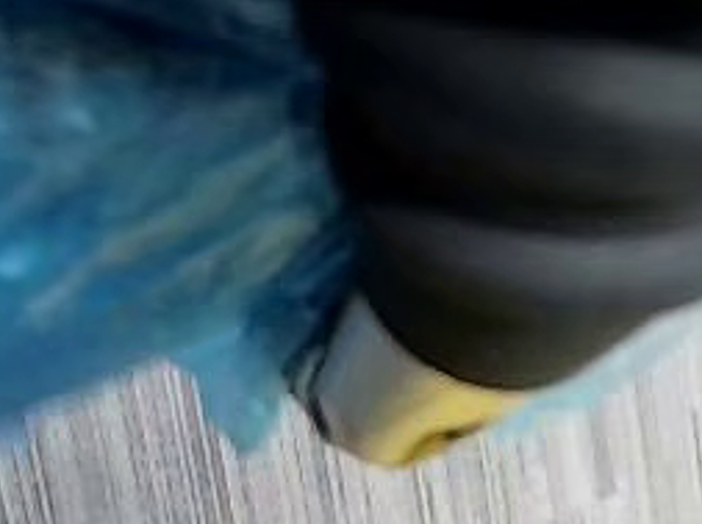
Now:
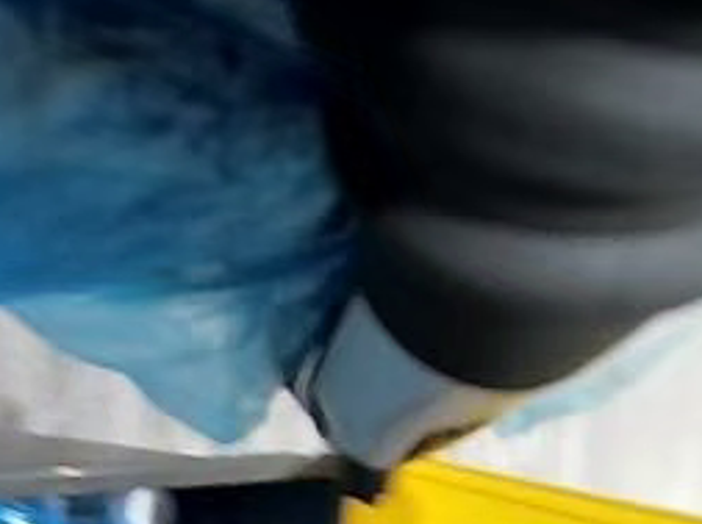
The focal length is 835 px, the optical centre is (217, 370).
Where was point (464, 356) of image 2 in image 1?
on the gripper
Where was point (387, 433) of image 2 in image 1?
on the gripper
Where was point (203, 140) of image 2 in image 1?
moved
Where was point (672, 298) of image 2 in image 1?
on the gripper
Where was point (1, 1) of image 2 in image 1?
on the gripper
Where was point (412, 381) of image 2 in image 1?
on the gripper
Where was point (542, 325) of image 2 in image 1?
on the gripper
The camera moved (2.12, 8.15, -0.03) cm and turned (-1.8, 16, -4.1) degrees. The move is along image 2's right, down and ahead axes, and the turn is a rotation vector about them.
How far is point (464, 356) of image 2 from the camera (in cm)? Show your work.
In image 1: it moves with the camera, so can't triangulate
Depth ≈ 6.6 cm
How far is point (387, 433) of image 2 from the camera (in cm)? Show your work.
In image 1: it moves with the camera, so can't triangulate
Depth ≈ 8.2 cm
